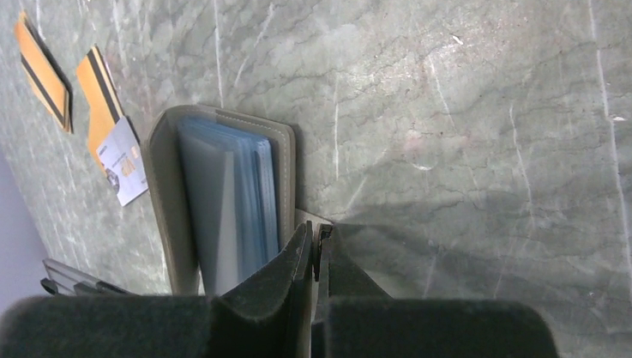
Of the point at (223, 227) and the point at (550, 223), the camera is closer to the point at (550, 223).
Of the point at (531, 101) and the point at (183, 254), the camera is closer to the point at (531, 101).
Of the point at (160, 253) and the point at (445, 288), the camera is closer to the point at (445, 288).
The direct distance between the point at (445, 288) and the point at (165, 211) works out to 0.137 m.
